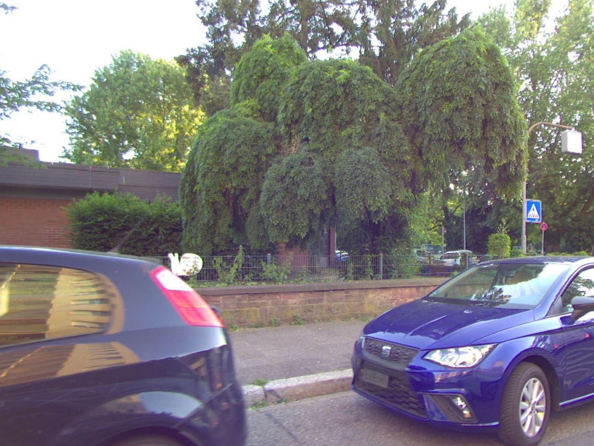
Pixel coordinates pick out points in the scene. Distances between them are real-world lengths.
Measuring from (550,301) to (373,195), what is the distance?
465 centimetres

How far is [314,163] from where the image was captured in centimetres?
836

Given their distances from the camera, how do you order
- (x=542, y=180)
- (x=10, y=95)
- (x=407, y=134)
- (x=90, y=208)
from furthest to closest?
(x=542, y=180) > (x=90, y=208) > (x=10, y=95) > (x=407, y=134)

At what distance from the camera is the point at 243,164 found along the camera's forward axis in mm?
9219

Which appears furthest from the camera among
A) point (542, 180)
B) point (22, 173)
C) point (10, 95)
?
point (542, 180)

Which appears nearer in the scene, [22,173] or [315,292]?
[315,292]

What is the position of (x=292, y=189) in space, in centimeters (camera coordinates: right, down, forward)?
(-7, -62, 835)

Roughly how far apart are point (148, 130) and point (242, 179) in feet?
125

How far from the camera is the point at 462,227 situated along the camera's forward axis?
35754 mm

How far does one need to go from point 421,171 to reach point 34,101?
8.72 m

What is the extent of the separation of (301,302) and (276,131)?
12.9 ft

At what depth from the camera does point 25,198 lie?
1530 cm

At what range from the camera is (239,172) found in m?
9.33

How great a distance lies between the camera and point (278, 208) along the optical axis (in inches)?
330

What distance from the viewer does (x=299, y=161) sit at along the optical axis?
839cm

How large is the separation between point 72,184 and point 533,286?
48.3 feet

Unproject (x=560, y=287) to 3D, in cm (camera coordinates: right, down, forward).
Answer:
(233, 55, 356)

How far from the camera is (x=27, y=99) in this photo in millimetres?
9932

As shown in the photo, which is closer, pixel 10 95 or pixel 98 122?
pixel 10 95

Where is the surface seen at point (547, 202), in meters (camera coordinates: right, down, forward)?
(17.16, -1.35, 27.59)

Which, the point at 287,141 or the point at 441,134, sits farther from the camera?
the point at 287,141

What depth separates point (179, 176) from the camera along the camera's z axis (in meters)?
10.6

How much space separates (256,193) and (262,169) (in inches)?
20.3
